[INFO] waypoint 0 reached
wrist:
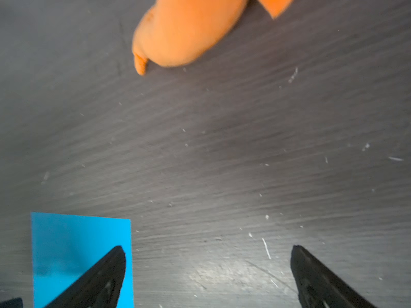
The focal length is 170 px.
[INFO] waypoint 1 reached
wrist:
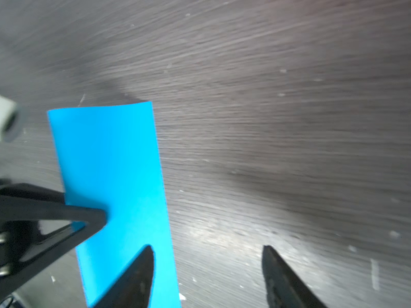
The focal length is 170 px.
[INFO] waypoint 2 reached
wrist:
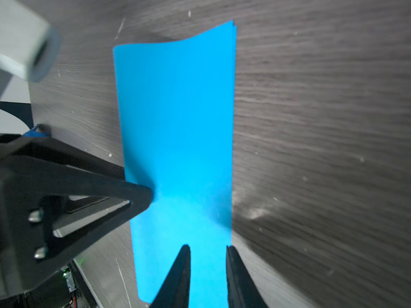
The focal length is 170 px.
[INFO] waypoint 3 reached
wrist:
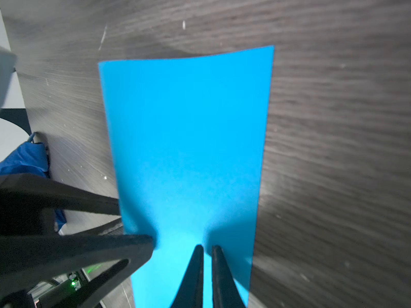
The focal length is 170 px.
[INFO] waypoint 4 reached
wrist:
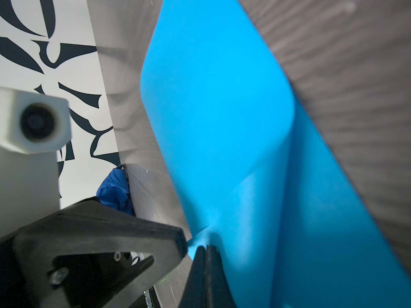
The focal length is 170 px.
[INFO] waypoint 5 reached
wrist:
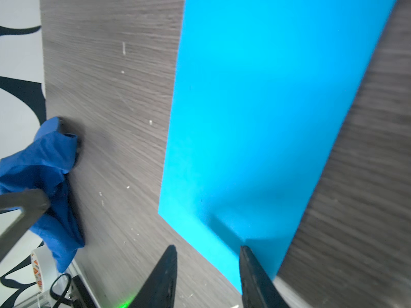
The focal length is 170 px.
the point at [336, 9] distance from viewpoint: 6.1 cm
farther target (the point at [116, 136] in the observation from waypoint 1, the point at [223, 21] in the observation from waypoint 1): The point at [116, 136] in the observation from waypoint 1
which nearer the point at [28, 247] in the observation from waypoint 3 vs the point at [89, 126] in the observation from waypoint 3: The point at [28, 247] in the observation from waypoint 3
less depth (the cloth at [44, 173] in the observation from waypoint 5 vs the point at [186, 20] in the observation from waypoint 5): The point at [186, 20] in the observation from waypoint 5
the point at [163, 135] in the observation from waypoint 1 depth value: 16.2 cm
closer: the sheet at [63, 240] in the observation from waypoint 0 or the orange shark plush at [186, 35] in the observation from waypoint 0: The orange shark plush
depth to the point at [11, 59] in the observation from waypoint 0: 29.9 cm
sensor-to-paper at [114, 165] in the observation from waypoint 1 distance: 15.8 cm
